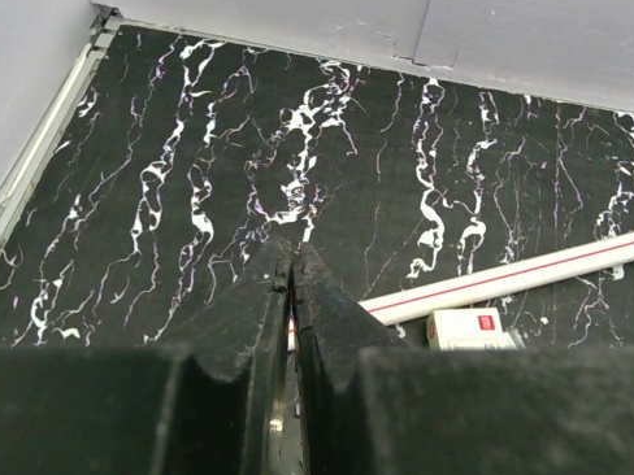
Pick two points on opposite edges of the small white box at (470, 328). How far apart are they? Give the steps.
Real size ≈ 5.9 cm
Edges: (427, 329), (501, 328)
Size in the image = √((501 - 427)² + (329 - 328)²) = 74 px
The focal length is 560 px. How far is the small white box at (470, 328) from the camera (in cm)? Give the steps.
Distance from the camera = focal length × real size / size in the image = 560 × 5.9 / 74 = 44.6 cm
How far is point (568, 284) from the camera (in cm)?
50.9
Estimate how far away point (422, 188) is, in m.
0.558
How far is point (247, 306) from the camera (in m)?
0.097
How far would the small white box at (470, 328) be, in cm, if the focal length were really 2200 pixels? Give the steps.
Distance from the camera = focal length × real size / size in the image = 2200 × 5.9 / 74 = 175.4 cm
